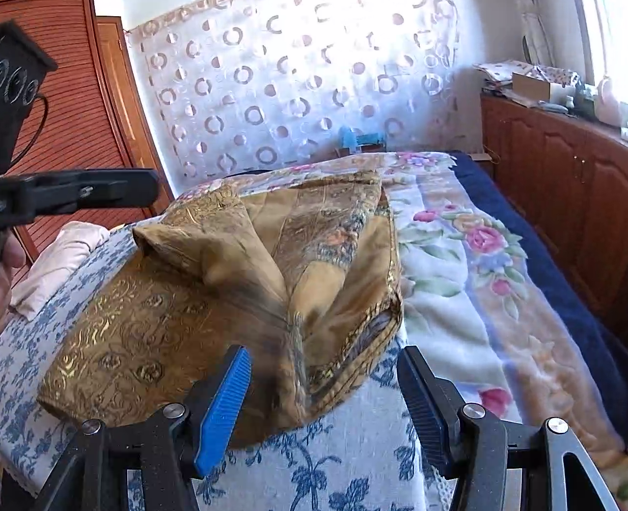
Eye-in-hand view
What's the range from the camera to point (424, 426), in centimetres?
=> 7.5cm or so.
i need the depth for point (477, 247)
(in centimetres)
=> 66.1cm, roughly.
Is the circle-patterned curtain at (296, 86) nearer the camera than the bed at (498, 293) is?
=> no
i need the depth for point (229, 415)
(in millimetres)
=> The camera is 84mm from point (229, 415).
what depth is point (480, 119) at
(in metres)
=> Somewhere near 1.705m.
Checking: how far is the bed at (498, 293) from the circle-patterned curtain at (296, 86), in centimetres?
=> Just about 180.6cm.
